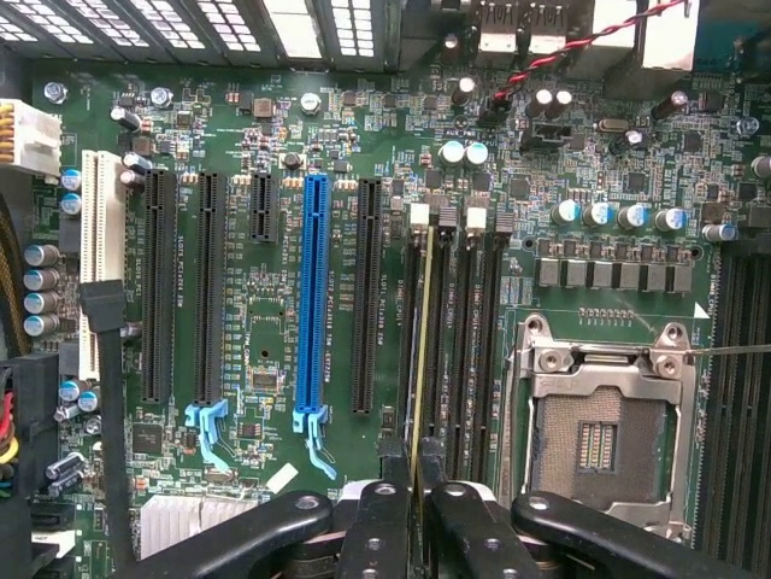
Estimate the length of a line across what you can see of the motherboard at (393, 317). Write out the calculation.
Actual size: about 26.8 cm
Opposite edges: (34, 320), (714, 316)
Size in the image = sqrt((714 - 34)^2 + (320 - 316)^2) = 680 px
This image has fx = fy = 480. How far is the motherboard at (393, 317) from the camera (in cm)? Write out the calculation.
Depth = focal length * actual size / size in the image = 480 * 26.8 / 680 = 18.9 cm
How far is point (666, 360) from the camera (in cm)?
18.3
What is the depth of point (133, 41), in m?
0.17
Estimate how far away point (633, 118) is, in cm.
18.4
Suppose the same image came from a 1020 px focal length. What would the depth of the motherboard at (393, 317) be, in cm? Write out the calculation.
Depth = focal length * actual size / size in the image = 1020 * 26.8 / 680 = 40.2 cm
